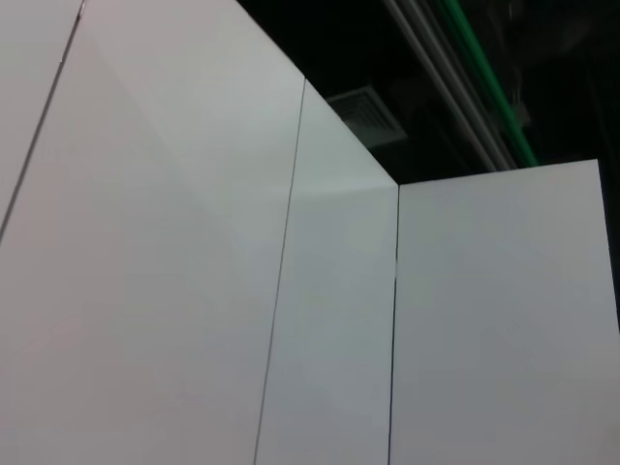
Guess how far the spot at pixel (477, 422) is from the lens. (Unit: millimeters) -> 999 mm
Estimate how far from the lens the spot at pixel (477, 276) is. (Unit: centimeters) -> 113.5 cm
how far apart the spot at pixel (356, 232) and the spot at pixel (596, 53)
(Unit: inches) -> 99.3 in
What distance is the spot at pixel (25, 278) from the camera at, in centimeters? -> 54.8 cm
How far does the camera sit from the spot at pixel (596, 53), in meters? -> 3.007 m
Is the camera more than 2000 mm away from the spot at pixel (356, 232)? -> no
